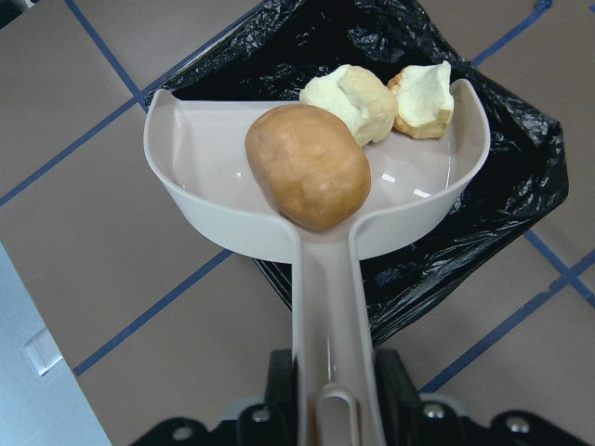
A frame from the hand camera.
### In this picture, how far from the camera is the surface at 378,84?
0.256 meters

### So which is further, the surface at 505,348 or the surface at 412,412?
The surface at 505,348

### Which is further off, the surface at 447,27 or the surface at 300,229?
The surface at 447,27

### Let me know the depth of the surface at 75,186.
0.528 meters

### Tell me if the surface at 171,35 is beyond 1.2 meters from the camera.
No

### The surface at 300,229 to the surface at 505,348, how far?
0.306 meters

